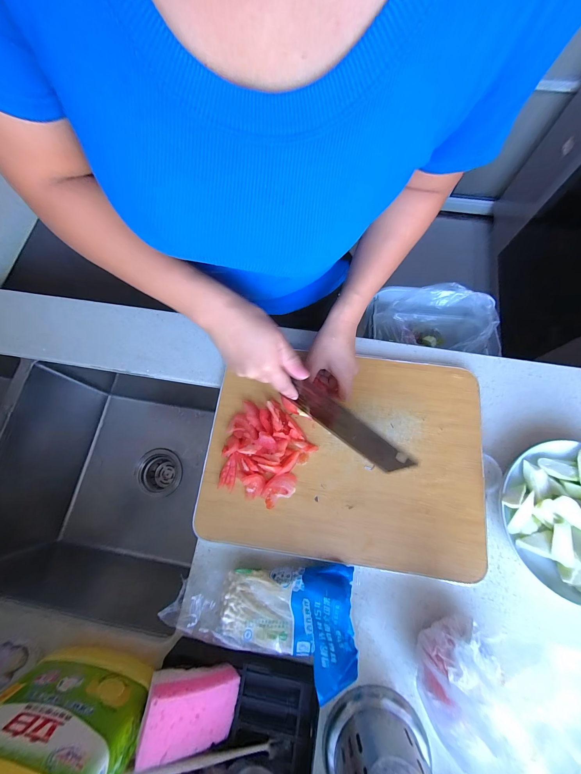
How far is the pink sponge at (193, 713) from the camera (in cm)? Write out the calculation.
Edge pixels: (172, 669), (172, 762)
Real span ≈ 9.9 cm
Span in the image = 762 - 669 = 93 px
Focal length ≈ 280 px
Depth = focal length · real span / span in the image = 280 · 9.9 / 93 = 29.8 cm
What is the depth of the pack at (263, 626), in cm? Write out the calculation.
Edge pixels: (161, 620), (351, 620)
Real span ≈ 22.5 cm
Span in the image = 351 - 161 = 190 px
Depth = focal length · real span / span in the image = 280 · 22.5 / 190 = 33.2 cm
